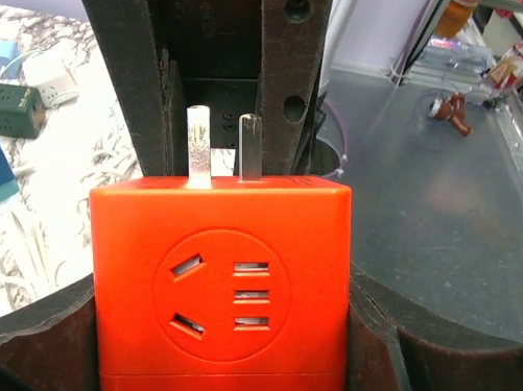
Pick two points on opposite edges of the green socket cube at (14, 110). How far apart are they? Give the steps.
True size ≈ 7.3 cm
Opposite edges: (11, 137), (17, 86)
Size in pixels = √((17 − 11)² + (137 − 86)²) = 51 px
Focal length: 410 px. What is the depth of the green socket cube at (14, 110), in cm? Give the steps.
Distance from the camera = focal length × true size / size in pixels = 410 × 7.3 / 51 = 58.7 cm
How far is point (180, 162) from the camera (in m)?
0.16
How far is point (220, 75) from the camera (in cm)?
16.5
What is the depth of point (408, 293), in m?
0.56
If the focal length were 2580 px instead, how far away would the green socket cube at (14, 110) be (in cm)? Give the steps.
Distance from the camera = focal length × true size / size in pixels = 2580 × 7.3 / 51 = 369.3 cm
